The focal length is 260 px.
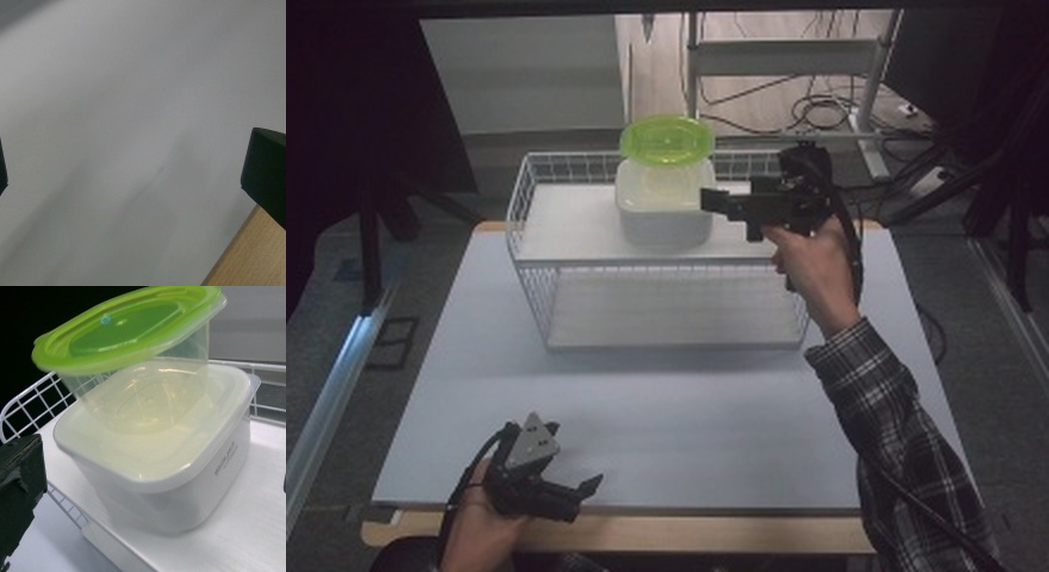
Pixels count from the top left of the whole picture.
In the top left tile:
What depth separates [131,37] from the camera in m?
0.185

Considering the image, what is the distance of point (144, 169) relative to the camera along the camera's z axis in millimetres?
137

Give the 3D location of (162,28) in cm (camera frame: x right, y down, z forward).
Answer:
(1.4, -8.5, 19.4)

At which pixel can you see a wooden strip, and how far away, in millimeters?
[270, 250], 126 millimeters

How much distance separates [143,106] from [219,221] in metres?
0.075

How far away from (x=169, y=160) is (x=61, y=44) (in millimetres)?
111

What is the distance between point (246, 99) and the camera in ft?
0.555

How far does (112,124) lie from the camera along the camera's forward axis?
0.148 metres

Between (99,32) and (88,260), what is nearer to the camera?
(88,260)

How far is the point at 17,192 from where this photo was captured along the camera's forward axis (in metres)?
0.121

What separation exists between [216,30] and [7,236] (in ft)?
0.628

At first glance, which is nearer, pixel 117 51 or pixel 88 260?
pixel 88 260

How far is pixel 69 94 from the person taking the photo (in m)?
0.155

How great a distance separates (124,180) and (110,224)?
0.076ft

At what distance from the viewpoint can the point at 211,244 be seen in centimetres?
12.3

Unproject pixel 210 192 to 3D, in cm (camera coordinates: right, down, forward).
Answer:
(3.3, 2.5, 13.5)

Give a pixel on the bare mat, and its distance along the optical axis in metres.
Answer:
[122, 72], 0.169 metres

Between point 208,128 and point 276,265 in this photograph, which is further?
point 208,128

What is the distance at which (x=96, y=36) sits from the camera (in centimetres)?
18.3
